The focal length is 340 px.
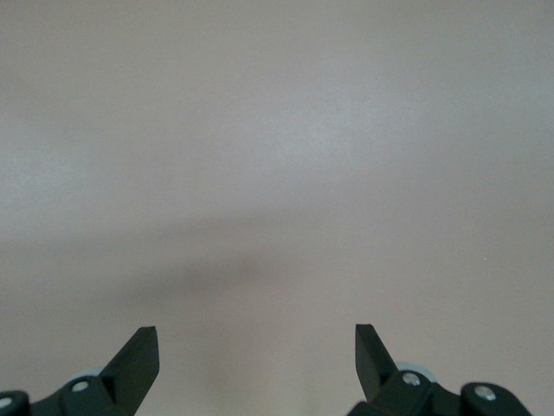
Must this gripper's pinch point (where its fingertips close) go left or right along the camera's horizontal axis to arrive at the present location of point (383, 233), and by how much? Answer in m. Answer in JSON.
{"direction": "right", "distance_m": 0.210}

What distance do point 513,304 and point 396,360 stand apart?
25.6cm

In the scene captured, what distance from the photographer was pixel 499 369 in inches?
26.43

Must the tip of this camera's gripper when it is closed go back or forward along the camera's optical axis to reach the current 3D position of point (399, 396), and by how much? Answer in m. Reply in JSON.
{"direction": "back", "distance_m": 0.064}

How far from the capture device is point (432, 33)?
59.8 cm

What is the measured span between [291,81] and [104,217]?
17.00 inches

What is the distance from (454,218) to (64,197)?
73.8 cm

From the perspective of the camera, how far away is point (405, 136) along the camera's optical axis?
61.8 cm

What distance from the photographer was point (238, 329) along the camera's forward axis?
65.6 centimetres

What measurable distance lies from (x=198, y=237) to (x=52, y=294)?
0.308 metres

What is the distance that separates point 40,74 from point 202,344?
58.5 centimetres

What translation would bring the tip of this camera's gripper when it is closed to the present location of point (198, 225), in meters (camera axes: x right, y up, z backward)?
(-0.141, 0.029, -0.469)

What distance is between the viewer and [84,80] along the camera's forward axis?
0.602 metres

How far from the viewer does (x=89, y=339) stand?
656mm

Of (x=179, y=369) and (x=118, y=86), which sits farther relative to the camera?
(x=179, y=369)

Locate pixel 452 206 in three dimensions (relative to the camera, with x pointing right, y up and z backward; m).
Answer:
(0.329, 0.005, -0.633)

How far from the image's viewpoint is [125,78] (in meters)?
0.602

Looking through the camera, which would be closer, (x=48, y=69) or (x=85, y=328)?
(x=48, y=69)

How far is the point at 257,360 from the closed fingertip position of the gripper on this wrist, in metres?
0.557

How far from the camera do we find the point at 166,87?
0.605 m

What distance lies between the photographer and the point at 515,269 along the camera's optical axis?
64.9cm

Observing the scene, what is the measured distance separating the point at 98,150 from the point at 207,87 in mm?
234

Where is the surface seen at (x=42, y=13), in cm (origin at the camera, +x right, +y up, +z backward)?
(-41.9, 34.7, -59.0)

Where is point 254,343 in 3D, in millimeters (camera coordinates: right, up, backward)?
(-50, -265, -660)
